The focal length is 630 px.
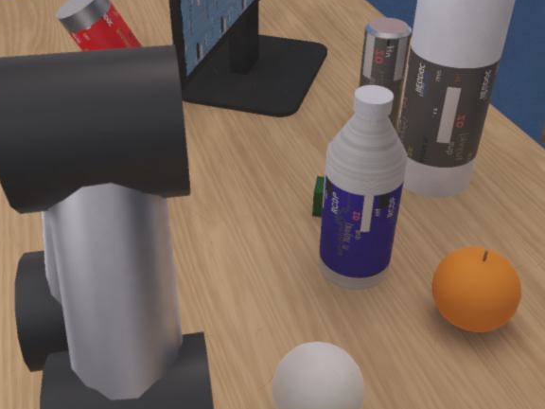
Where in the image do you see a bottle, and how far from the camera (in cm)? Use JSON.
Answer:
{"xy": [361, 193], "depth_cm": 51.1}

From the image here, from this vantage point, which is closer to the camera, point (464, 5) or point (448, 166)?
point (464, 5)

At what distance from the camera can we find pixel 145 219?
0.886 ft

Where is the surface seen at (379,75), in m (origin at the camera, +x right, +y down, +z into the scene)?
(0.125, -0.150, 0.728)

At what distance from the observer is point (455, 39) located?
0.574m

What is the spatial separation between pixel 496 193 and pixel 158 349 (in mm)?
513

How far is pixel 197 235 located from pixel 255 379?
18.1cm

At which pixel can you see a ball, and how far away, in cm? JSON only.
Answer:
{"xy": [318, 390], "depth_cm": 42.7}

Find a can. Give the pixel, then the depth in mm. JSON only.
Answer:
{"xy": [386, 58], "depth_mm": 713}

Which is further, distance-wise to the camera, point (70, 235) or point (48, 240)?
point (48, 240)

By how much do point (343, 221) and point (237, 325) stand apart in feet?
0.422

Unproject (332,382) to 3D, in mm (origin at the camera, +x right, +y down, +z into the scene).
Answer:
(40, 120, 429)

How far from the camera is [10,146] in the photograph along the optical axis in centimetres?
24.2

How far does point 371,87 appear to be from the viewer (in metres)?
0.499

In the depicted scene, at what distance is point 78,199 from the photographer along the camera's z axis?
260 millimetres

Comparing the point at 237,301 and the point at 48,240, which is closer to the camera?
the point at 48,240

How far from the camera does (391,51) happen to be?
0.708 metres

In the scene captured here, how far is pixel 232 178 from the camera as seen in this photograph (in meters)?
0.710

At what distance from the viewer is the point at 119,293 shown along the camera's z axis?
0.269 m

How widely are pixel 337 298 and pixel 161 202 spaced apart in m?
0.323
